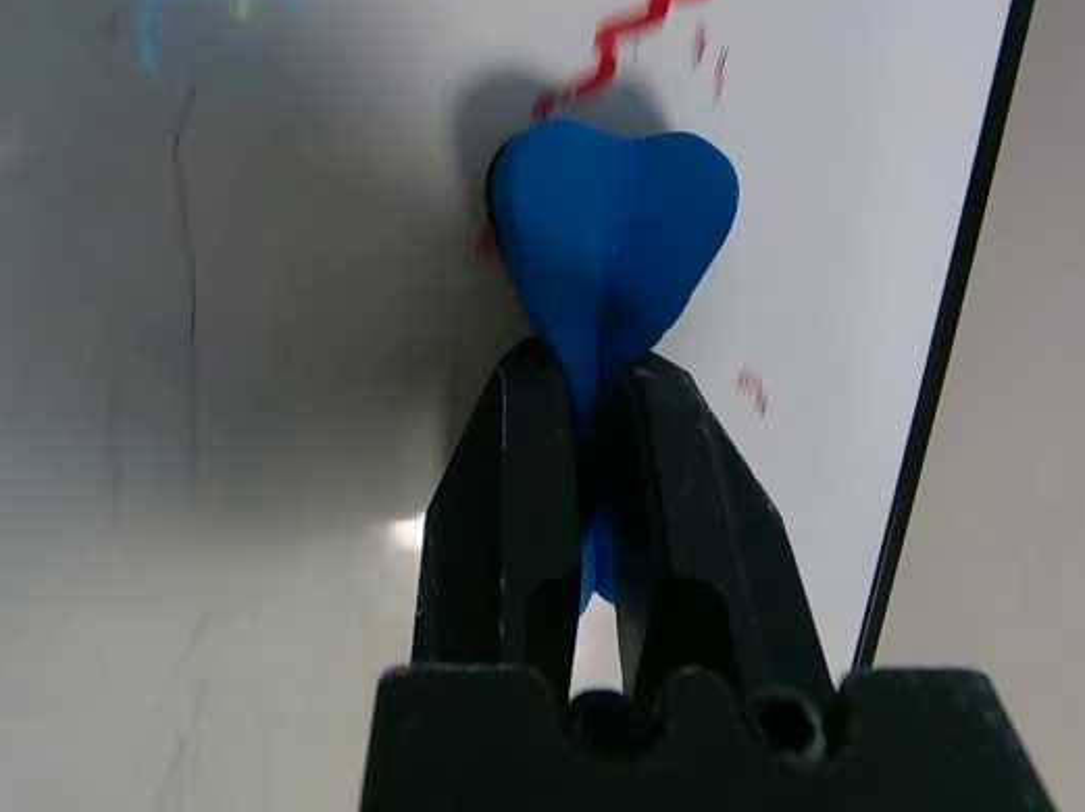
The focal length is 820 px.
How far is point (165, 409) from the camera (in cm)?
10.8
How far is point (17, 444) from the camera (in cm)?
9.9
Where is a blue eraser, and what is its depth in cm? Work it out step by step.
Position in the image: (613, 219)
Endpoints: (488, 192), (680, 310)
Size in pixels = √((680 - 488)² + (310 - 192)²) = 225 px
Real size ≈ 3.3 cm
Depth = focal length · real size / size in pixels = 820 · 3.3 / 225 = 12.0 cm
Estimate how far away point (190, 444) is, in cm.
11.1
